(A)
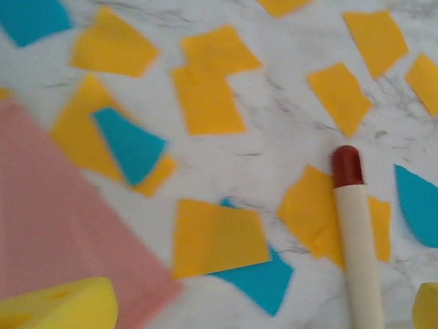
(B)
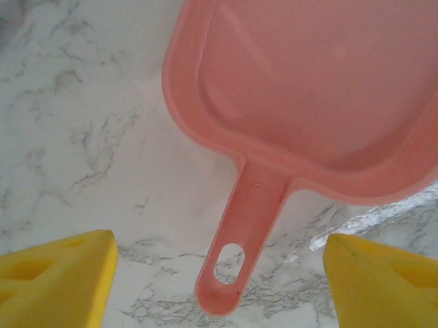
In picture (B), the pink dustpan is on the right.
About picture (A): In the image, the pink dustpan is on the left.
